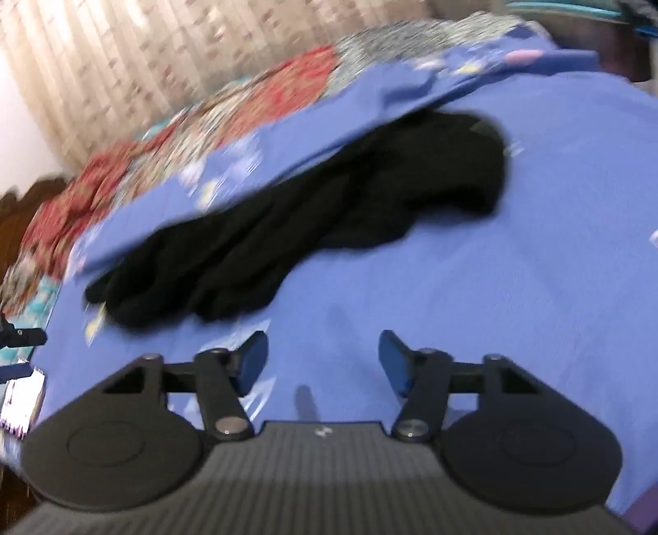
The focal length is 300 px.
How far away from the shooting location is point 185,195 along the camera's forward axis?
618 mm

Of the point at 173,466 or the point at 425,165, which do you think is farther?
the point at 425,165

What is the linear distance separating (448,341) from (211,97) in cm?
125.7

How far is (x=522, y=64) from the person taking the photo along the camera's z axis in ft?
1.286

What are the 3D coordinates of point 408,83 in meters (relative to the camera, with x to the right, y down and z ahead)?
(0.164, -0.342, 0.492)

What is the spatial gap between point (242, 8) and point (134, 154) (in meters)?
0.775

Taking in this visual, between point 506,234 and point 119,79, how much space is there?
1.622 meters

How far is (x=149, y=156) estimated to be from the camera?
2.641 feet

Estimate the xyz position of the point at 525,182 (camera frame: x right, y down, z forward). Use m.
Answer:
(0.191, -0.078, 0.236)

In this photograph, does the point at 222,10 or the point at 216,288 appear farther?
the point at 222,10

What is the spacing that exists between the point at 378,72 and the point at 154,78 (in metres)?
1.146

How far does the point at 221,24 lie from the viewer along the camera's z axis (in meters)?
0.971

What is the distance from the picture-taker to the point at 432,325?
0.188 metres

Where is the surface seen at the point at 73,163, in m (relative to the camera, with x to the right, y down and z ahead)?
(-1.399, -0.577, 1.244)

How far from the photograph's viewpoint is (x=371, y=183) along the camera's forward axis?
31.1 centimetres

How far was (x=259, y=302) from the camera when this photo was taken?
0.293 m

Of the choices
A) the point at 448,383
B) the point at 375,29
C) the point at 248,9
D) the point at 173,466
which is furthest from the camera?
the point at 248,9

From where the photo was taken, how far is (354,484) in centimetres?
4.1

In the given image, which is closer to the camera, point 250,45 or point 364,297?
point 364,297

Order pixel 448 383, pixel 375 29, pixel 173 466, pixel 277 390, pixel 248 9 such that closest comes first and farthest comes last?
pixel 173 466 → pixel 448 383 → pixel 277 390 → pixel 375 29 → pixel 248 9

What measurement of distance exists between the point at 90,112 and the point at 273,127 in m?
1.316

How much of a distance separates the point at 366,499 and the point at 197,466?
0.030 meters

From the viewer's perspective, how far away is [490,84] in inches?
17.22
